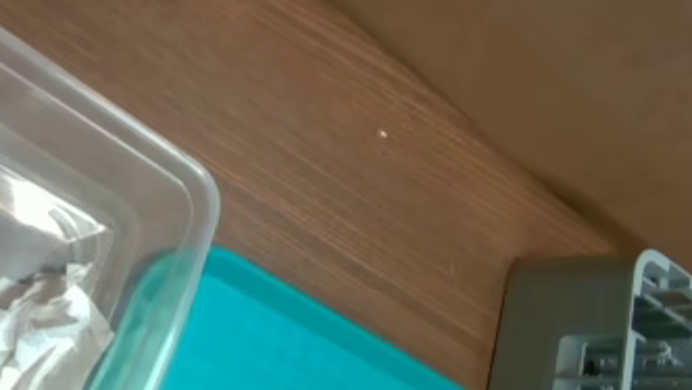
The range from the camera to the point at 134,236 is 366 millimeters.
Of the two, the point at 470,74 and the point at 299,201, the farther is the point at 470,74.
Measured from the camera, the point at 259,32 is 461 millimeters away.
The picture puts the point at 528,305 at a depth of 545 millimeters.
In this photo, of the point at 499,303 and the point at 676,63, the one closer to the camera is the point at 676,63.
